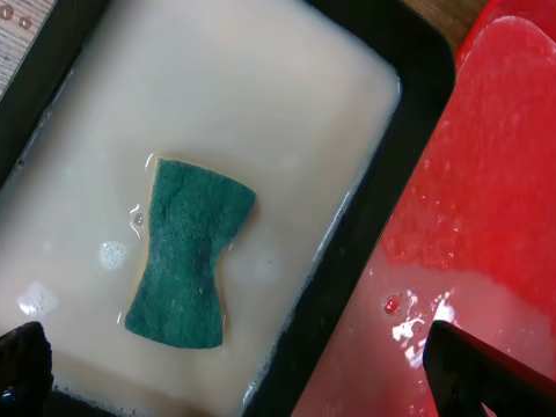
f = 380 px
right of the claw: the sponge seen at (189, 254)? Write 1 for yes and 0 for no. 0
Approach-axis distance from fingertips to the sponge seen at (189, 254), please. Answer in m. 0.097 meters.
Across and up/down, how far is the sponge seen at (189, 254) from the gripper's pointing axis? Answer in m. 0.026 meters to the left and 0.036 meters down.
